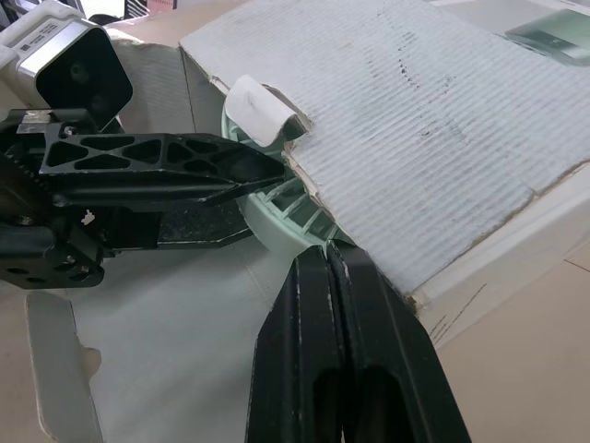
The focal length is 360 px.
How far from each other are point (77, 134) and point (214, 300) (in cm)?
9.6

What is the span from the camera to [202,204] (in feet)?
0.393

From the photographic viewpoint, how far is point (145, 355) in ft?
0.520

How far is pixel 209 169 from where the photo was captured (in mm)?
120

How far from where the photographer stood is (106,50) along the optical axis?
0.154 meters

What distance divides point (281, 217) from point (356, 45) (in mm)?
79

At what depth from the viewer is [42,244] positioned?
11.5 cm

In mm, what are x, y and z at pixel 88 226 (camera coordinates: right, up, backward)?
(-80, -1, -141)

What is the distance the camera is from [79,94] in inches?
5.86

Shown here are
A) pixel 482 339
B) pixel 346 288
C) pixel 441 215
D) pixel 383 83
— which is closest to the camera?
pixel 346 288

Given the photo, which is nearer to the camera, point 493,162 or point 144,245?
point 493,162

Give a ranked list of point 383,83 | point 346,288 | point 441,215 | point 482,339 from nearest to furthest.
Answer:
1. point 346,288
2. point 441,215
3. point 383,83
4. point 482,339

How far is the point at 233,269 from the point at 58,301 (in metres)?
0.087

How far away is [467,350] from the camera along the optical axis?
15.4 centimetres

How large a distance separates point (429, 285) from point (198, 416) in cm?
10.6

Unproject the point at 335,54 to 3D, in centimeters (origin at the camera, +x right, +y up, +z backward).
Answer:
(1.7, 6.7, -14.2)

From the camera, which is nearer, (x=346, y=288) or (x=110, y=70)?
(x=346, y=288)

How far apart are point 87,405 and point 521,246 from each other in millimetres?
169

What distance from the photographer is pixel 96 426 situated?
5.65 inches

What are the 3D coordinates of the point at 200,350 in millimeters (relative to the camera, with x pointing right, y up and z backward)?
(-41, -55, -160)

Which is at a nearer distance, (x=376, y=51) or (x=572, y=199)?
(x=572, y=199)

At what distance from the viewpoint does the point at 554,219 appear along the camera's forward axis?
0.314 ft
